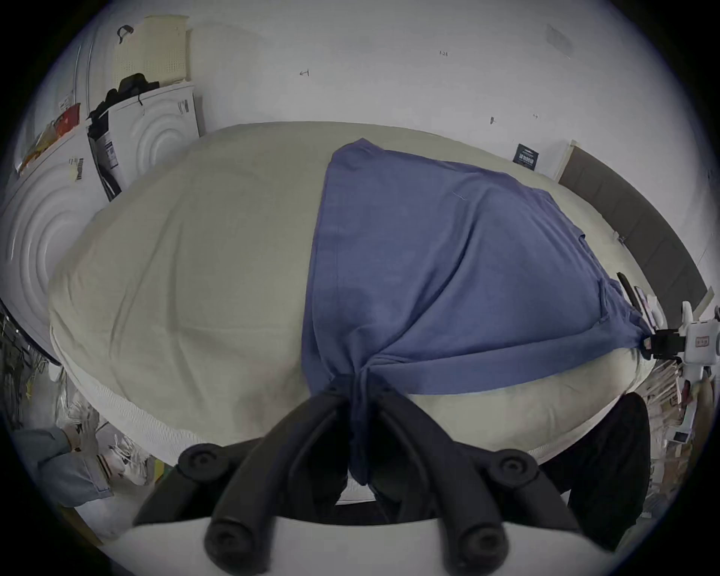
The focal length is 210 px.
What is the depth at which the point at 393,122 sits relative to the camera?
84.3cm

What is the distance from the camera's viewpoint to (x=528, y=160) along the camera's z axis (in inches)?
34.02

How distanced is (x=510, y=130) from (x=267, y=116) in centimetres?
132.1

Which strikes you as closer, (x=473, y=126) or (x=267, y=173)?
(x=267, y=173)

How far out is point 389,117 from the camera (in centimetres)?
82.7

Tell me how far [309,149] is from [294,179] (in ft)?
0.604

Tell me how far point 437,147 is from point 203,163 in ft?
2.264

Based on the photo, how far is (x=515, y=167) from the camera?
691 mm

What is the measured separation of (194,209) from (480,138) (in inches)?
50.67

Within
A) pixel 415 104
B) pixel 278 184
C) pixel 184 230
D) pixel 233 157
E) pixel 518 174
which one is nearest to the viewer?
pixel 184 230

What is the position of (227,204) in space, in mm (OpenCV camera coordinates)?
(-190, -120, 251)

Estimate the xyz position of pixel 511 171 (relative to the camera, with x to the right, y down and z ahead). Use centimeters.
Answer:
(56.0, -43.6, 58.2)

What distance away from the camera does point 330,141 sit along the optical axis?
468mm

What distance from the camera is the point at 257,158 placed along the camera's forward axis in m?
0.370

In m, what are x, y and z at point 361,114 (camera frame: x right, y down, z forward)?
(0.006, -0.865, 0.821)

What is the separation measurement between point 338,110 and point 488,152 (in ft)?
2.615

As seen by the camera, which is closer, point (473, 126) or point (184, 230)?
point (184, 230)

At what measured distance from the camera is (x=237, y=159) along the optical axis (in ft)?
1.225

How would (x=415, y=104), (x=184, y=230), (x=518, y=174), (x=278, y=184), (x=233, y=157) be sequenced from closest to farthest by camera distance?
(x=184, y=230) → (x=278, y=184) → (x=233, y=157) → (x=518, y=174) → (x=415, y=104)

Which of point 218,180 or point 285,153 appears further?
point 285,153

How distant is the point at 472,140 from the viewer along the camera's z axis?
2.816 ft

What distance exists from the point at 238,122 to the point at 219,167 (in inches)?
34.67

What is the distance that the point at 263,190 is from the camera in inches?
10.85
